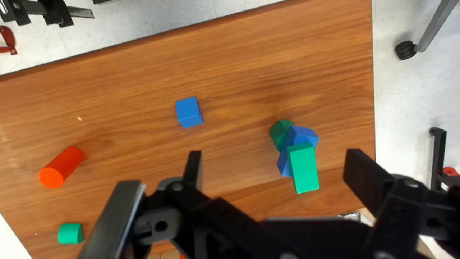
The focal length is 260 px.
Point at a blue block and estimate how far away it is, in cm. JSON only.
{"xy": [187, 110], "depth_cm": 35.5}
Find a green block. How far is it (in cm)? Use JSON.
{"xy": [300, 151], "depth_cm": 30.9}
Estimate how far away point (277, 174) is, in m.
0.414
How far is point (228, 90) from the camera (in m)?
0.366
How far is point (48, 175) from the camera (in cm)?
32.5
